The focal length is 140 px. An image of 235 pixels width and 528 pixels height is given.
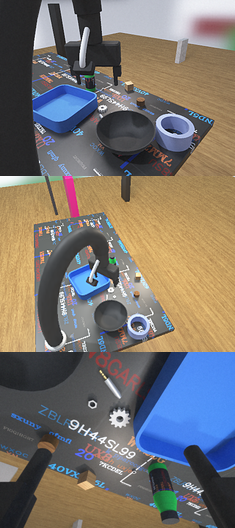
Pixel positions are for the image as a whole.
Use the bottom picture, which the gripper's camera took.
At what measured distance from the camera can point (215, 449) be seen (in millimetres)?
279

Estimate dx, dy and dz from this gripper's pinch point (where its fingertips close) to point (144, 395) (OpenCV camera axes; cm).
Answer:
(4.1, -7.7, 9.9)

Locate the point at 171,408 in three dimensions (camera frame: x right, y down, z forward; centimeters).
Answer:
(8.7, -5.1, 22.0)

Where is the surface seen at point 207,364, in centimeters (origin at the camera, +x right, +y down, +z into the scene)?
(11.7, -9.8, 17.9)

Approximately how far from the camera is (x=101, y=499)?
2186 millimetres

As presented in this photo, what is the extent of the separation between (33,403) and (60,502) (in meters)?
2.46

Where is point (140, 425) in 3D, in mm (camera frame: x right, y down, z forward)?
(34, -21, 198)

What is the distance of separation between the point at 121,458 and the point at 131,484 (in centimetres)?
10.9

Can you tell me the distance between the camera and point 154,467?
30.6 cm

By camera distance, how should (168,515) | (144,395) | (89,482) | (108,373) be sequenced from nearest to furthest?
(108,373), (144,395), (168,515), (89,482)

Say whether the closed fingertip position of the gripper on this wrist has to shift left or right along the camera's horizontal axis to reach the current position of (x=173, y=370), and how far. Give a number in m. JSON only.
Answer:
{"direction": "right", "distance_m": 0.062}

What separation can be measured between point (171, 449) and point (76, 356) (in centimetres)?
21.2

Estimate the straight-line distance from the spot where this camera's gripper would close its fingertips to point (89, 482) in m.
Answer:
0.23

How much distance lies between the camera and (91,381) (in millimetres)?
197

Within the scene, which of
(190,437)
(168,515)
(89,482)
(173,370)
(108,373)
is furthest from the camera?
(89,482)

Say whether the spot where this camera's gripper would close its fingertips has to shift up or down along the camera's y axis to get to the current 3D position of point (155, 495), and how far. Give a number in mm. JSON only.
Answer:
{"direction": "down", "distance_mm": 99}

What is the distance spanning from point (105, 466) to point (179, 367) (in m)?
0.24

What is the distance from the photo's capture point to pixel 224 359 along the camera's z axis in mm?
175

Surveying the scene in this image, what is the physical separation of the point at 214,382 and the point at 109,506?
250.6 centimetres

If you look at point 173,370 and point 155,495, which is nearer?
point 173,370

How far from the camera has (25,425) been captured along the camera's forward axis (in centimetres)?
24.9

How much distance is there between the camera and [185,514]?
1.635 ft

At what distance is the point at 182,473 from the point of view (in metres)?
0.34

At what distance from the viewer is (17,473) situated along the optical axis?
5.741 feet

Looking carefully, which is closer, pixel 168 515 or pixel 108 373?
pixel 108 373

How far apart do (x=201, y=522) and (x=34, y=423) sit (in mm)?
678
